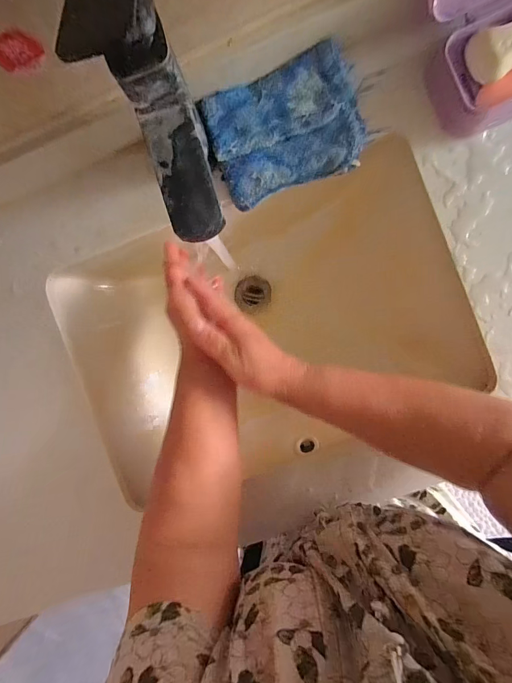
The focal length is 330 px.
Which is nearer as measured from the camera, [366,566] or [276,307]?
[366,566]

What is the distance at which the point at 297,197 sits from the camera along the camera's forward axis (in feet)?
1.481

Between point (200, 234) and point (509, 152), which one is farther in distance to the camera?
point (509, 152)

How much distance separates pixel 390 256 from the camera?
42.4cm

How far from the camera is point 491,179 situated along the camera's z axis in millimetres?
337

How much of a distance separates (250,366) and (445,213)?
0.256 meters

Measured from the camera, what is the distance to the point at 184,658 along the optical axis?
8.01 inches

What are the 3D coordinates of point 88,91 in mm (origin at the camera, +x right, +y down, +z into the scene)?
(-152, -226, 302)

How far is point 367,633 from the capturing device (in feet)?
0.603

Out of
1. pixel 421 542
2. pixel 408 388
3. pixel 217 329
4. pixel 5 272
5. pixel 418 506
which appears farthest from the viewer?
pixel 418 506

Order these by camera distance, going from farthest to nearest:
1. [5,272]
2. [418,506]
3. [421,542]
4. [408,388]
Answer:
[418,506] > [5,272] > [408,388] > [421,542]

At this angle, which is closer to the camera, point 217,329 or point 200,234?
point 200,234

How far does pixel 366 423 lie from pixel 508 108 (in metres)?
0.335

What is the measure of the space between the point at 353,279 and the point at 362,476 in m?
0.255

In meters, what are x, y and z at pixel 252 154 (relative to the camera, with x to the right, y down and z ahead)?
(-0.003, -0.194, 0.346)

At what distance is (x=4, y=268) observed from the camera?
0.391 metres

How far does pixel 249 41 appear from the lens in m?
0.309

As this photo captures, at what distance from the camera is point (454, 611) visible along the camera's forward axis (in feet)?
0.582

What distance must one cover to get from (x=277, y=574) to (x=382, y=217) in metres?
0.397

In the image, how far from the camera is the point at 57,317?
390 millimetres

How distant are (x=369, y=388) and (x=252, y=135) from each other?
11.01 inches

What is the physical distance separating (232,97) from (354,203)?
189mm

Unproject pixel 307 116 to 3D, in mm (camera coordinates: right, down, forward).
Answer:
(53, -232, 343)
